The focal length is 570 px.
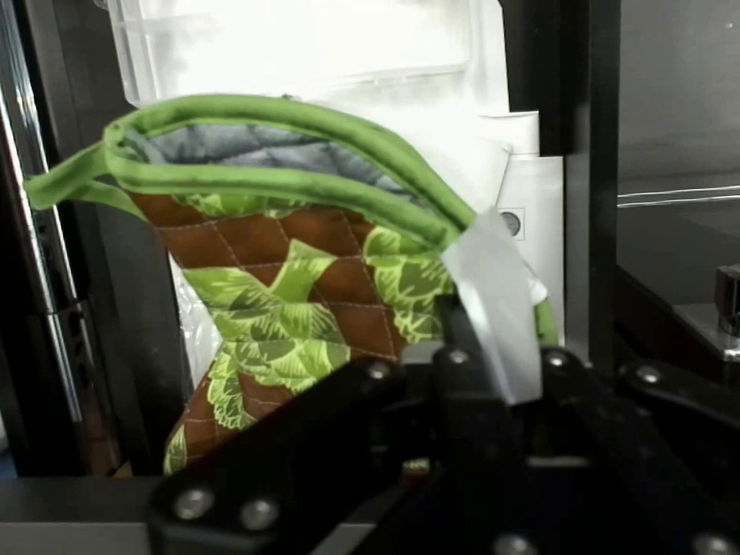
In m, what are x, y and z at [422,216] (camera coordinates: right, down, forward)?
(0.016, -0.019, 0.174)

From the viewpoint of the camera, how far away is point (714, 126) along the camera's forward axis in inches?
38.63

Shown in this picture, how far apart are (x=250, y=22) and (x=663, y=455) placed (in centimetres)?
32.7

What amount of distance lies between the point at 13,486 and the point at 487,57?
0.352 meters

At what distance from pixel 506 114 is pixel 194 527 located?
30.1 cm

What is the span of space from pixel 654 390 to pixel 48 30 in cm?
30.9

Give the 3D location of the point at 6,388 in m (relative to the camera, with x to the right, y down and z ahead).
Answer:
(-0.214, 0.065, 0.336)

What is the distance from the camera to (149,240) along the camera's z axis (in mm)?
358

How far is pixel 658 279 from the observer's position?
1.300ft

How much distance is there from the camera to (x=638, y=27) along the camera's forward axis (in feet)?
3.139

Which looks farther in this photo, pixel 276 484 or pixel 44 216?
pixel 44 216

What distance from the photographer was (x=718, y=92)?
0.967 m

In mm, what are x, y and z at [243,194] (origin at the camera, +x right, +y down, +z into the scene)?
(-41, -27, 183)

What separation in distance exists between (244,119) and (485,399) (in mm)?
126

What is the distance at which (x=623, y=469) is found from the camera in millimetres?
86

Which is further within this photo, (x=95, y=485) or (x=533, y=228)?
(x=533, y=228)

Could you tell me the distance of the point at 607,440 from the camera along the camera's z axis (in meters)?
0.092

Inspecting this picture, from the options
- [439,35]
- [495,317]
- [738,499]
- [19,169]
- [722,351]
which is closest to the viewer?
[738,499]

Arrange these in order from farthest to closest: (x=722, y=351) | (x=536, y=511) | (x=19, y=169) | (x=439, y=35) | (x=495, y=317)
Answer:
1. (x=19, y=169)
2. (x=439, y=35)
3. (x=722, y=351)
4. (x=495, y=317)
5. (x=536, y=511)

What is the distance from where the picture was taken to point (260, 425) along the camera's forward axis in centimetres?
10.3

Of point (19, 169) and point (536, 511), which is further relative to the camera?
point (19, 169)

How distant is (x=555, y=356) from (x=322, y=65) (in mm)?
263

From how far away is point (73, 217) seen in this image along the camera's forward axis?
14.89 inches
